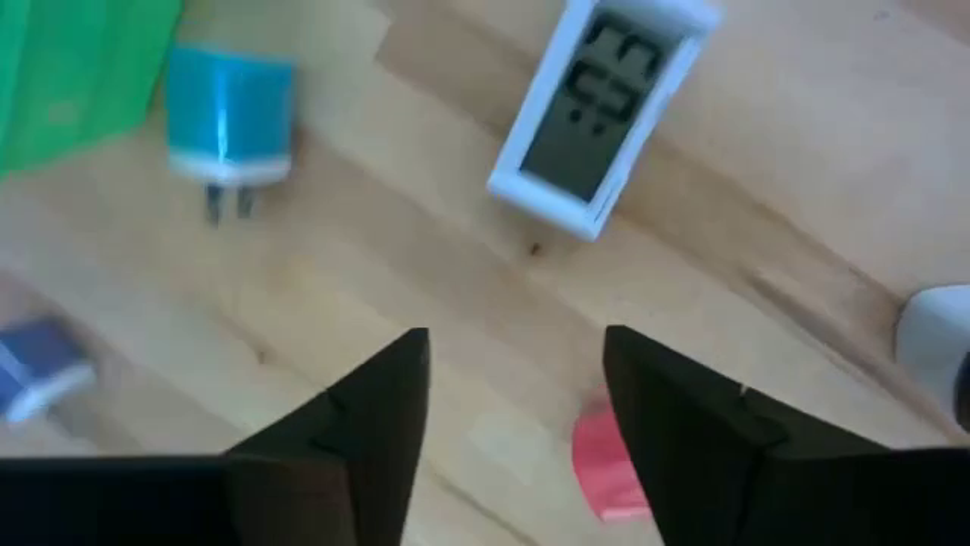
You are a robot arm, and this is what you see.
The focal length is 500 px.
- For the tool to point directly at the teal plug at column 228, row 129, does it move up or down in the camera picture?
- Up
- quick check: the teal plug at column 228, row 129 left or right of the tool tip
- Left
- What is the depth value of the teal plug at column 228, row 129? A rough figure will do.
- 5 inches
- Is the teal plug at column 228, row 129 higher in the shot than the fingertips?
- Yes
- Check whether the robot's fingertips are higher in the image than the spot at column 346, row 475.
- Yes
